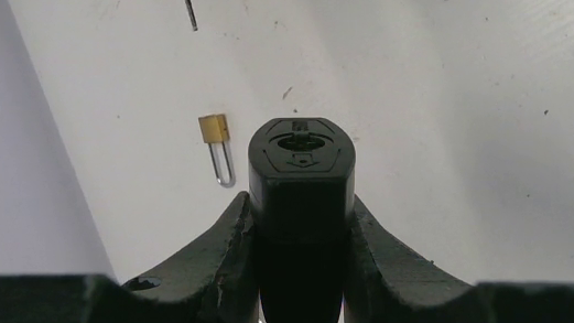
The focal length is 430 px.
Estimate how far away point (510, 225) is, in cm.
26.9
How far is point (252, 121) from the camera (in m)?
0.39
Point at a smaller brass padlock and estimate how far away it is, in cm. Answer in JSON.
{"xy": [214, 126], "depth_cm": 41.1}
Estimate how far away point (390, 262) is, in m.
0.09
